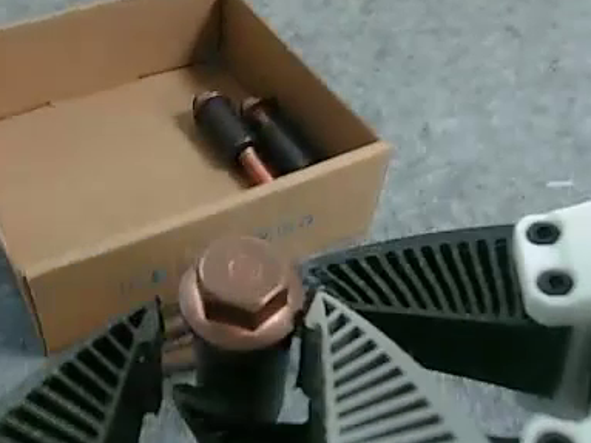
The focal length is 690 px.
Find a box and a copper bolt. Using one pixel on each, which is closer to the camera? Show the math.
Box: at (105, 192), depth ≈ 31.3 cm
Copper bolt: at (243, 290), depth ≈ 11.1 cm
Depths: 11.1 < 31.3
Closer: copper bolt
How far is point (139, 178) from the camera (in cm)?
31.9
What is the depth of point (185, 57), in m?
0.380
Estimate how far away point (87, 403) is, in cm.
10.2
